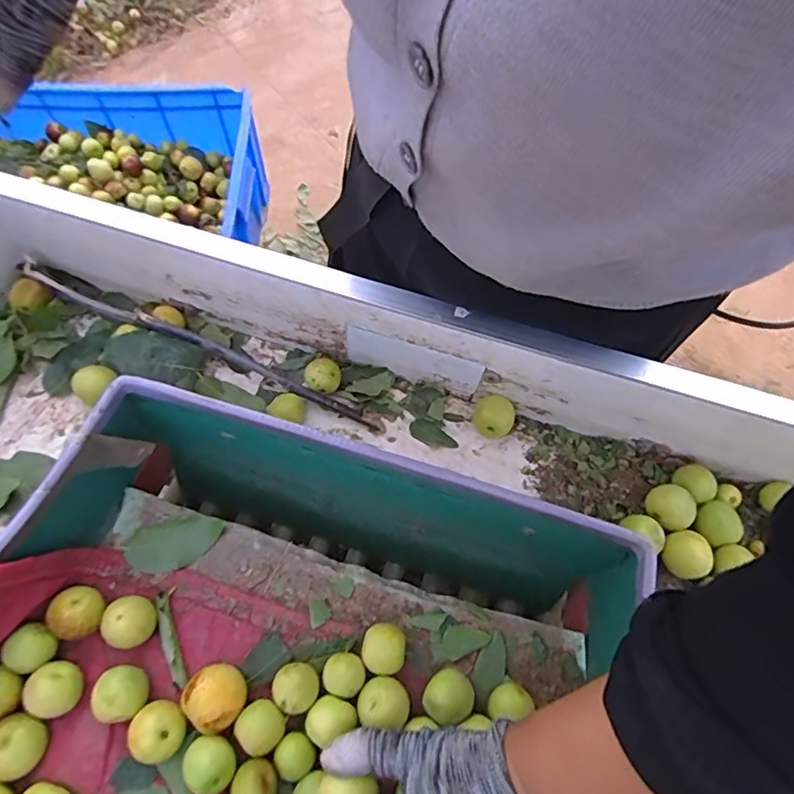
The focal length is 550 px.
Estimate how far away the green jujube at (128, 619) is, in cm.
37.9
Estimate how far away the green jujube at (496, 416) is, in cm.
48.1
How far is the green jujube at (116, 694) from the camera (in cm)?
35.6
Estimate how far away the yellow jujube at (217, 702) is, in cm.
35.9
